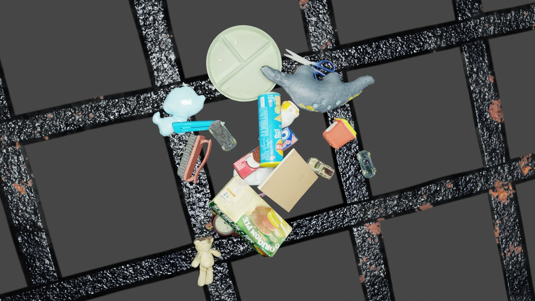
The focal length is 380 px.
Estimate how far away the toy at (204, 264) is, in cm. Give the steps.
Opposite edges: (208, 236), (203, 285)
Real size: about 15.3 cm
Size in pixels = sqrt((208 - 203)^2 + (285 - 236)^2) = 49 px
Distance = focal length * real size / size in pixels = 380 * 15.3 / 49 = 118.7 cm
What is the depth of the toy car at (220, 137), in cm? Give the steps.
Opposite edges: (213, 121), (233, 148)
Real size: about 10.4 cm
Size in pixels = sqrt((233 - 213)^2 + (148 - 121)^2) = 34 px
Distance = focal length * real size / size in pixels = 380 * 10.4 / 34 = 116.2 cm
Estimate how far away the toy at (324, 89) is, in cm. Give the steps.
Opposite edges: (261, 67), (370, 85)
Real size: about 33.5 cm
Size in pixels = sqrt((370 - 261)^2 + (85 - 67)^2) = 110 px
Distance = focal length * real size / size in pixels = 380 * 33.5 / 110 = 115.7 cm
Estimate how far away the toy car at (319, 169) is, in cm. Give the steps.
Opposite edges: (307, 160), (332, 175)
Real size: about 9.2 cm
Size in pixels = sqrt((332 - 307)^2 + (175 - 160)^2) = 29 px
Distance = focal length * real size / size in pixels = 380 * 9.2 / 29 = 120.6 cm
